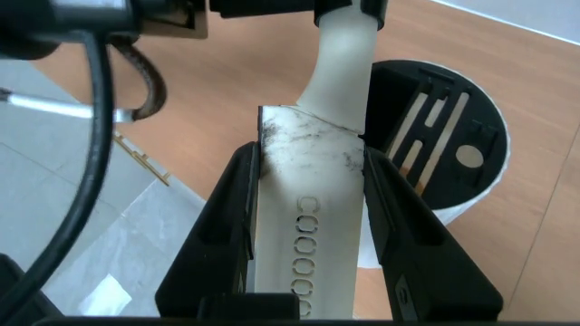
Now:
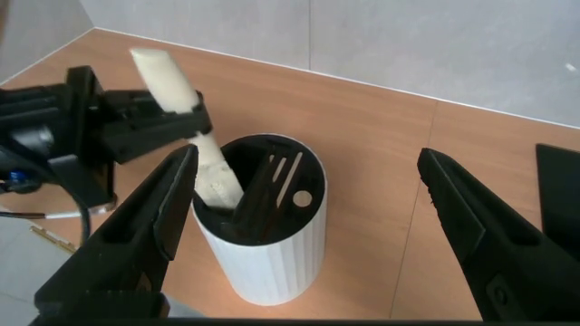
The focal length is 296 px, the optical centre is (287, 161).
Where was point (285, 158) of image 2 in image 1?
[442, 99]
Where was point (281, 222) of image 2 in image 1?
[445, 183]
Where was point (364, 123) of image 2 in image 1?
[491, 74]
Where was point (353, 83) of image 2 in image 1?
[481, 21]
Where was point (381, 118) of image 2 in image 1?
[514, 70]
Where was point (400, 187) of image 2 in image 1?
[532, 161]
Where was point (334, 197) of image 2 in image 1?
hidden
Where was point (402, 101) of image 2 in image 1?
[548, 52]
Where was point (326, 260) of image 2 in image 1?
hidden
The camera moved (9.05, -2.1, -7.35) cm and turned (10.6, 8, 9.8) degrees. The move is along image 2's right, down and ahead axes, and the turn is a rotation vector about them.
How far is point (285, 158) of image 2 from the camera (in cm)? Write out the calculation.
In image 1: (442, 99)
Lens distortion: small
Corrected for the turn = (442, 99) rotated by (-10.6, -8, -9.8) degrees = (382, 137)
Disparity in x = 382 − 285 = 97 px
Pixels from centre = 382 − 287 = 95 px
Depth = (focal length × move right − pixels from centre × move ahead) / disparity = (296 × 9.05 − 95 × (-7.35)) / 97 = (2678.8 − (-698.25)) / 97 = 3377.05 / 97 = 34.8 cm
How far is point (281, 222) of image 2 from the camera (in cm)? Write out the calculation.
In image 1: (445, 183)
Lens distortion: small
Corrected for the turn = (445, 183) rotated by (-10.6, -8, -9.8) degrees = (404, 213)
Disparity in x = 404 − 281 = 123 px
Pixels from centre = 404 − 287 = 117 px
Depth = (focal length × move right − pixels from centre × move ahead) / disparity = (296 × 9.05 − 117 × (-7.35)) / 123 = (2678.8 − (-859.95)) / 123 = 3538.75 / 123 = 28.8 cm
